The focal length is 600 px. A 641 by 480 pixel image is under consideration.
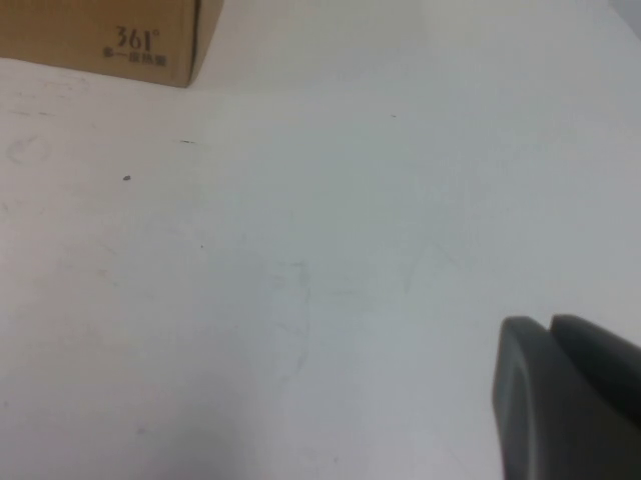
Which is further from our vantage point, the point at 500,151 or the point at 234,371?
the point at 500,151

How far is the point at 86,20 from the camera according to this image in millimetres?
320

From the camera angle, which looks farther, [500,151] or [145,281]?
[500,151]

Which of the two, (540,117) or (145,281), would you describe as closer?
(145,281)

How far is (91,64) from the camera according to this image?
34.0cm

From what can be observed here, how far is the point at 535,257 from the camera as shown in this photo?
30.1 centimetres

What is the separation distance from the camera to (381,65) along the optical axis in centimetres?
43.0

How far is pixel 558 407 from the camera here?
83 mm

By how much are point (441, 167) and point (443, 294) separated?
107 mm

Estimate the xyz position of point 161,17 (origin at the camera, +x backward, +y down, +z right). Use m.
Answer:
(-0.322, -0.122, -0.080)

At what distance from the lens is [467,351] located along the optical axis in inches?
9.53

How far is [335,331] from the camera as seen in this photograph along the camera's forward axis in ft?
0.769

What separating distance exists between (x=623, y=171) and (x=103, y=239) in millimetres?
320

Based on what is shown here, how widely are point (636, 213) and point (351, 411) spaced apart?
0.240m

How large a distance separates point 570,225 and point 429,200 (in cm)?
8.0

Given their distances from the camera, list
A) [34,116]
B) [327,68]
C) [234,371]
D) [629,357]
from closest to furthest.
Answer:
[629,357]
[234,371]
[34,116]
[327,68]

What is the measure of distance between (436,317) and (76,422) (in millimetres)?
144

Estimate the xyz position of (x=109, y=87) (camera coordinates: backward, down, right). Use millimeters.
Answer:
(-337, -89, -112)

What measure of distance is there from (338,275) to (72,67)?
0.198 meters

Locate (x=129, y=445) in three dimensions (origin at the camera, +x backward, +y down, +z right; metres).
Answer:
(-0.182, 0.060, -0.055)

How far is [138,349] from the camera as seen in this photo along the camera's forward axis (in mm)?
209

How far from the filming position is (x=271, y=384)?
8.25 inches

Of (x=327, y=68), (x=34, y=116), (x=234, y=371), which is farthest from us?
(x=327, y=68)
